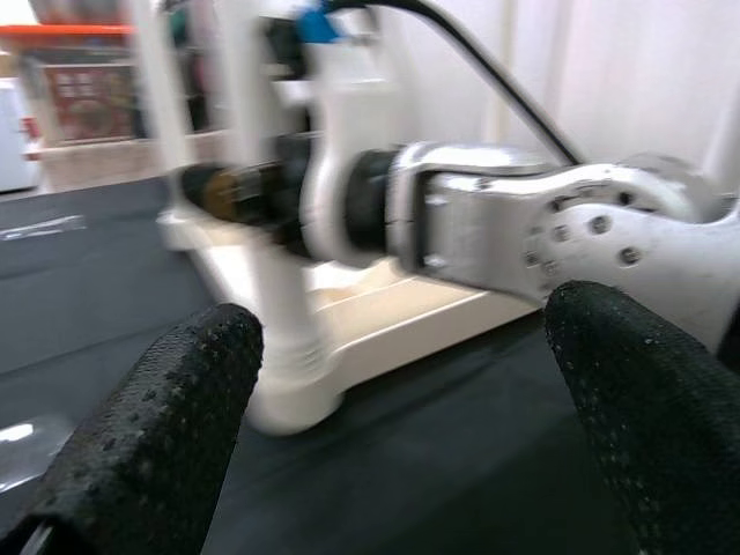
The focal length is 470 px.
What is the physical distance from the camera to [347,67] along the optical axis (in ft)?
0.61

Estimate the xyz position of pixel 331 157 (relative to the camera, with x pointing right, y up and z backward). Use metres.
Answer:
(-0.017, 0.047, -0.189)

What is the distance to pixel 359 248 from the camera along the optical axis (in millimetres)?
199

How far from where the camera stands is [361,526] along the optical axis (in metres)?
0.22

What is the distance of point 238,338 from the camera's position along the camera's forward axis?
89mm

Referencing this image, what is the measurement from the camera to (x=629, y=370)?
0.245 ft

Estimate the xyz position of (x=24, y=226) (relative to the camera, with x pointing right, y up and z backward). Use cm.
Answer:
(-46.0, 6.4, -61.9)

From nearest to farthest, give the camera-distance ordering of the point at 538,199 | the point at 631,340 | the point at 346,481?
the point at 631,340
the point at 538,199
the point at 346,481

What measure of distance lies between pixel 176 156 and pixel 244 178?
32.4 cm

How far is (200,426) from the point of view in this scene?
0.07 meters

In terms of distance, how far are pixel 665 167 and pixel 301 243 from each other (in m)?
0.14

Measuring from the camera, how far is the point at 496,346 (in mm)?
331

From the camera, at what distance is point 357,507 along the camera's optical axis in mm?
225

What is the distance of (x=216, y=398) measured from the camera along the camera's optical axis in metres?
0.08

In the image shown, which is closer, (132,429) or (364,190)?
(132,429)

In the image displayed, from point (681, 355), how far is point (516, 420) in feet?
0.71

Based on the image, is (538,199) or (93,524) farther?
(538,199)

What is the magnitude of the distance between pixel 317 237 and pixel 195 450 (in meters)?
0.14

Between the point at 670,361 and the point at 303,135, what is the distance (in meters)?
0.17

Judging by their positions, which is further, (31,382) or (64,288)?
(64,288)

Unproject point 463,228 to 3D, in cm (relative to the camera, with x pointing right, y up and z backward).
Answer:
(3.3, 1.7, -17.1)

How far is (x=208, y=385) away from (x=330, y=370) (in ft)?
0.67

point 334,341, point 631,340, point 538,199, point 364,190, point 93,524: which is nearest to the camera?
point 93,524
